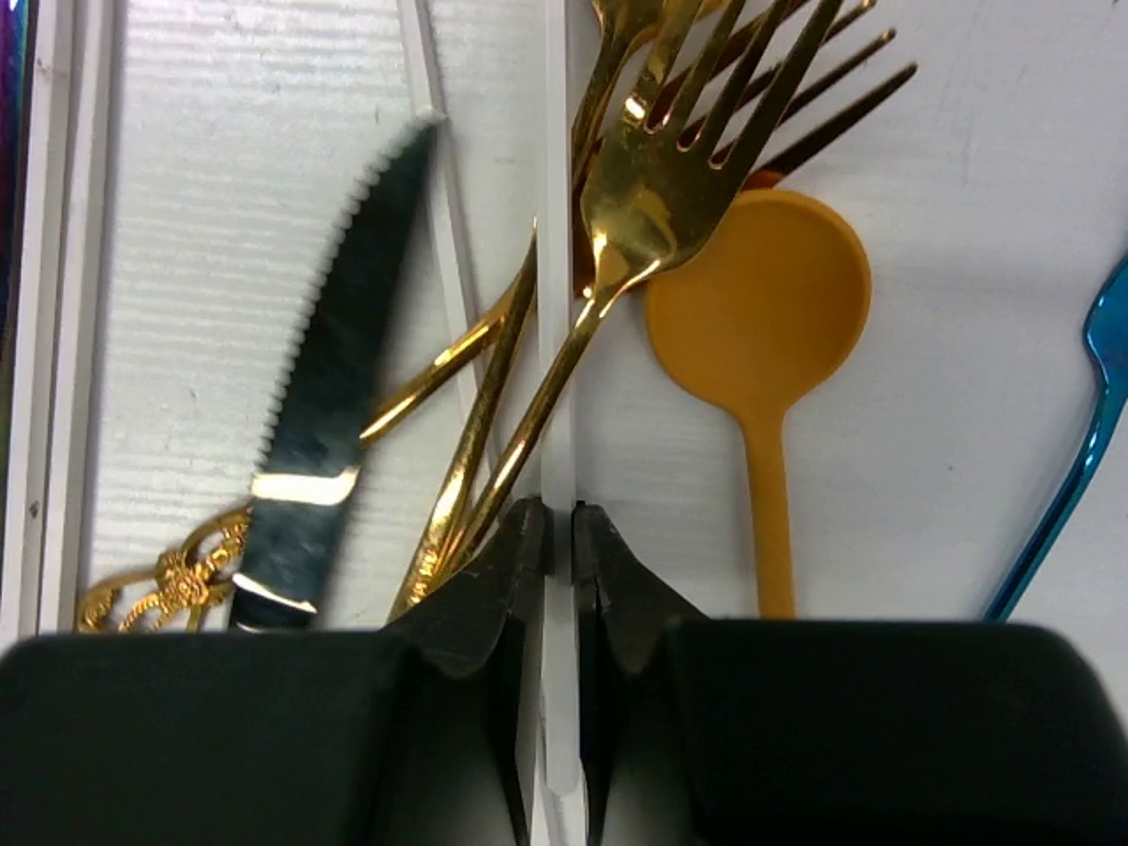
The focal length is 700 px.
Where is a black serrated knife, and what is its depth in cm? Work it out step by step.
Location: (304, 483)
Endpoints: (291, 363), (374, 387)
Apparent size = √((374 − 291)² + (387 − 363)²) = 86 px
Actual size ≈ 1.7 cm
Distance from the camera = focal length × actual size / apparent size = 700 × 1.7 / 86 = 13.8 cm
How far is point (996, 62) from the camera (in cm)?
12.5
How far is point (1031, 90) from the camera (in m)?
0.127
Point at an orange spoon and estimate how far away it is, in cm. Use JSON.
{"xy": [753, 325], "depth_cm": 13.2}
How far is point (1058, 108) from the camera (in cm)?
12.8
